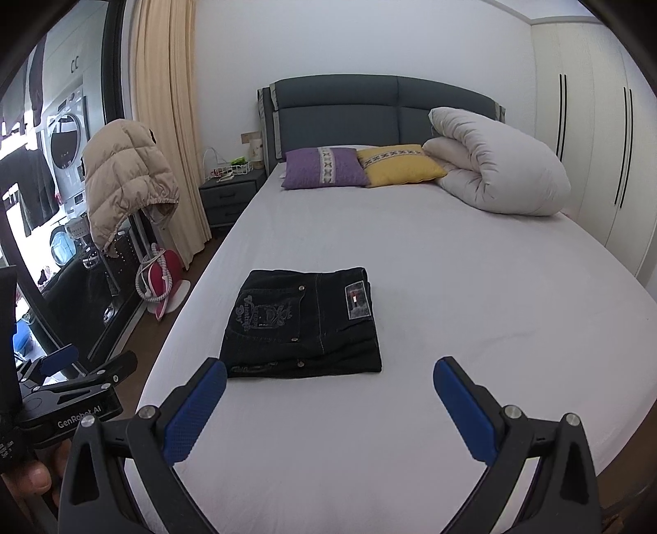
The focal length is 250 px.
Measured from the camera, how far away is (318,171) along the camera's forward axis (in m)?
1.206

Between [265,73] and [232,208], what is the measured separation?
1204 mm

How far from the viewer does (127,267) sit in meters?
1.342

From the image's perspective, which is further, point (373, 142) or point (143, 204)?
point (373, 142)

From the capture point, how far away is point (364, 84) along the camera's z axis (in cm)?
158.2

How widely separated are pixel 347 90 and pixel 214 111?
113.4 centimetres

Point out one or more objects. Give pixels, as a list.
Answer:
- bed (452,267)
- black pants (306,323)

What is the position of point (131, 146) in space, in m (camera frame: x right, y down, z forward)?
(-1.015, -0.697, 0.866)

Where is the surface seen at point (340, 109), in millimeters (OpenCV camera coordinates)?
(90, -1407, 1734)

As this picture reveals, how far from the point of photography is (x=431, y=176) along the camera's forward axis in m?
1.197

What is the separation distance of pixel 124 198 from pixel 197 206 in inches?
36.71

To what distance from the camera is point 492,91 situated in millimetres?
1552

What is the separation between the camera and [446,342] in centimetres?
40.9

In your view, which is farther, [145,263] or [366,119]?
[366,119]

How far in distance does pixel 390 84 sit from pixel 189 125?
1.641m

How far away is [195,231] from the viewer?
5.858ft

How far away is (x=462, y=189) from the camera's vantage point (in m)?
1.014
